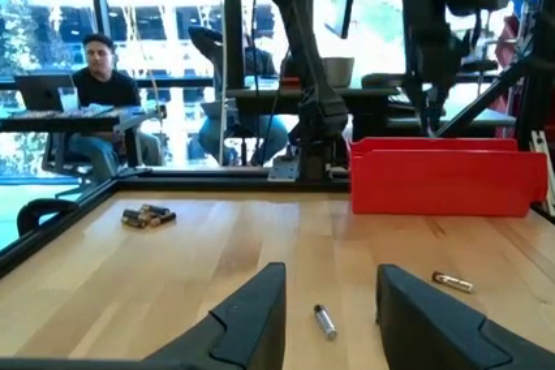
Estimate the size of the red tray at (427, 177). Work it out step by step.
True size ≈ 28.7 cm
Edge pixels: (351, 177), (546, 177)
Apparent size = 546 − 351 = 195 px
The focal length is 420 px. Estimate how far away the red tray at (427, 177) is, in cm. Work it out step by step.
Distance = focal length × true size / apparent size = 420 × 28.7 / 195 = 61.8 cm
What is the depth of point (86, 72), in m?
2.311
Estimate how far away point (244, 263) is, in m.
0.502
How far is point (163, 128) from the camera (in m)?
3.420
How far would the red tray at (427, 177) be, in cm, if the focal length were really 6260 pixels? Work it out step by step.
Distance = focal length × true size / apparent size = 6260 × 28.7 / 195 = 921.3 cm
